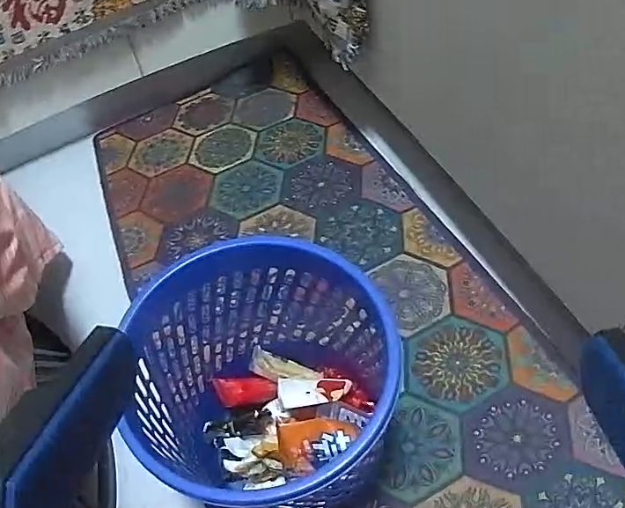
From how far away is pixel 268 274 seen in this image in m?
0.556

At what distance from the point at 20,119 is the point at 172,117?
33.4 centimetres

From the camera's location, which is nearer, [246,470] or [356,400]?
[246,470]

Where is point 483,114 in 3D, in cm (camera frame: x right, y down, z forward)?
(19.7, -15.7, 58.5)

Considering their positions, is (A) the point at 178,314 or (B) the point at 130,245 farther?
(B) the point at 130,245

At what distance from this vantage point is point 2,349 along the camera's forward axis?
1.420 feet

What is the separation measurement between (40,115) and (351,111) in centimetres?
64.5

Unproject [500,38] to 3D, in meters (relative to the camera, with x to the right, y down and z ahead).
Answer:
(0.188, -0.213, 0.487)

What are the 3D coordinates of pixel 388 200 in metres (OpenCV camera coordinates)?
(0.124, -0.087, 0.873)

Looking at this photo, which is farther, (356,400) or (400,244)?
(400,244)

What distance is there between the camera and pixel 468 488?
0.581 metres

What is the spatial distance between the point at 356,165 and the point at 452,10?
0.418 metres

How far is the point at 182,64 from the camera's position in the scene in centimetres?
106.2

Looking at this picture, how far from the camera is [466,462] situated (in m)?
0.600

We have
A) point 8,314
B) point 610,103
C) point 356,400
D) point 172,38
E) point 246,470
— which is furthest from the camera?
point 172,38

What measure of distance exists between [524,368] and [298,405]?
30.1 cm

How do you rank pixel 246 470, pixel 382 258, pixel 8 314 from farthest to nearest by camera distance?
pixel 382 258, pixel 246 470, pixel 8 314

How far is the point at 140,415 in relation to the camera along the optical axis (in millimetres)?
469

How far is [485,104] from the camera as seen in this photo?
572mm

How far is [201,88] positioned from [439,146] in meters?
0.619

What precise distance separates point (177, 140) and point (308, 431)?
719 millimetres

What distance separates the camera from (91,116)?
1060mm

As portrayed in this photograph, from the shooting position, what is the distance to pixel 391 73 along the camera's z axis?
2.538 ft
